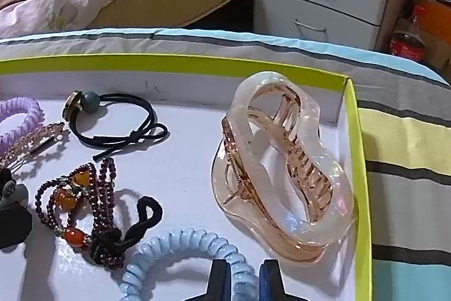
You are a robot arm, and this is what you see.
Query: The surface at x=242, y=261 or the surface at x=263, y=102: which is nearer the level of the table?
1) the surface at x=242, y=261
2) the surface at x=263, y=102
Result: 1)
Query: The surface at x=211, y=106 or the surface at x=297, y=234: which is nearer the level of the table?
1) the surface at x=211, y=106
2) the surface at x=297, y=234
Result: 1)
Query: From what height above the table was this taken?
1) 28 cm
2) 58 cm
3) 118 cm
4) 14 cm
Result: 4)
